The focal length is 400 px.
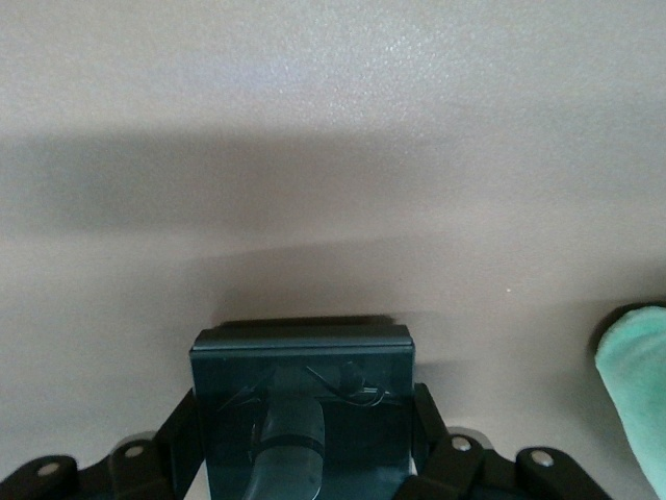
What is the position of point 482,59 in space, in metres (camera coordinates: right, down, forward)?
(0.044, -0.058, 0.121)

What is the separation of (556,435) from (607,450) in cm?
2.6

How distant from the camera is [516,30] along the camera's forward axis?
11.9cm

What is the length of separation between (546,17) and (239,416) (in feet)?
0.507

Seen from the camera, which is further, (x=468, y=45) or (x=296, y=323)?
(x=296, y=323)

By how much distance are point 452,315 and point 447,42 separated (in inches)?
3.55

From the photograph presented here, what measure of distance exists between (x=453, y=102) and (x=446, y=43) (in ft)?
0.056

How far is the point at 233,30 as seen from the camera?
113mm

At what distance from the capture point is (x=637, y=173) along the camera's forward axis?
13.5 centimetres

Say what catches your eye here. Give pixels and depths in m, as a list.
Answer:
- phone (303, 369): 0.125 m

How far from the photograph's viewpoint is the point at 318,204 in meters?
0.130

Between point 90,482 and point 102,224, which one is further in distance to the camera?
point 102,224

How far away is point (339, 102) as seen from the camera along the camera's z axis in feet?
0.398

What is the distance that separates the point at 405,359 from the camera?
0.409ft

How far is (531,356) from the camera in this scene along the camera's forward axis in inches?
6.10

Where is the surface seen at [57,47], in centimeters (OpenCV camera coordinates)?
(-7.7, -5.7, 11.1)

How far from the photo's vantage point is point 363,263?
138 mm

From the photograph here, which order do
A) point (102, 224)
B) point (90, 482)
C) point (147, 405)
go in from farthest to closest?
point (147, 405)
point (102, 224)
point (90, 482)
